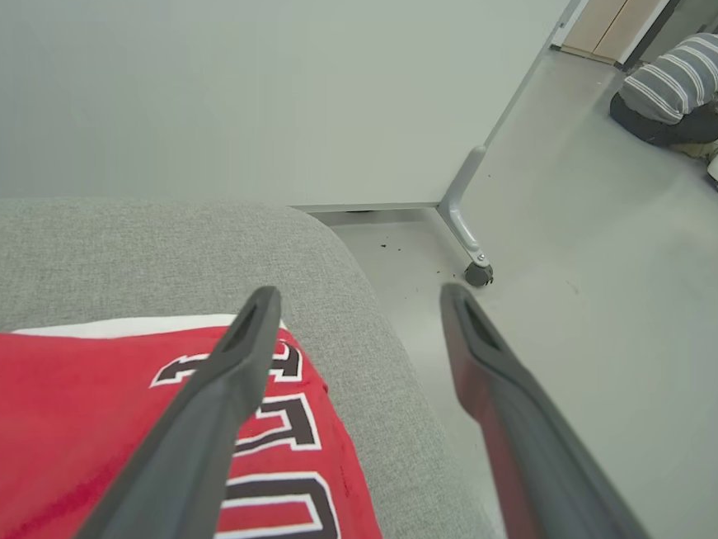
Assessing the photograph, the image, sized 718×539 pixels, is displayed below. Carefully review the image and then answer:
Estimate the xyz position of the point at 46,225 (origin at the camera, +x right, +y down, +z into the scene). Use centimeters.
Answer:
(-20.0, -2.8, 24.7)

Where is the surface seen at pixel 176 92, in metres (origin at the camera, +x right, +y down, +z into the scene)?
(-0.236, -0.228, 0.509)

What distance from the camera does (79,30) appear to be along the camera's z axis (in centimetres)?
41.4

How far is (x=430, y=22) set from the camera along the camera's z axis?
58.5 centimetres

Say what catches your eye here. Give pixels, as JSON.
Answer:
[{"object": "person", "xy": [691, 80]}, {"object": "pale floor", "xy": [641, 399]}]

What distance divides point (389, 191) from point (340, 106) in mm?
234

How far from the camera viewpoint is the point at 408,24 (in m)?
0.575

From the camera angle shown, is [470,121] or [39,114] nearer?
[39,114]

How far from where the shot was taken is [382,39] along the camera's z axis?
57.6 centimetres

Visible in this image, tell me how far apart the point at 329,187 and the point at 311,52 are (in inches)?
9.79

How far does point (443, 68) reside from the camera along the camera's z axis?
0.656 m

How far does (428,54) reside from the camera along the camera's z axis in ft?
2.043

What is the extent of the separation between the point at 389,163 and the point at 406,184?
0.083m

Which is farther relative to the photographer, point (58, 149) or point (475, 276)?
point (475, 276)

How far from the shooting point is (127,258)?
251mm

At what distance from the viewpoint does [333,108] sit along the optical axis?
62.7 cm

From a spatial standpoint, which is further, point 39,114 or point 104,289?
point 39,114

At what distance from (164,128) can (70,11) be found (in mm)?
163
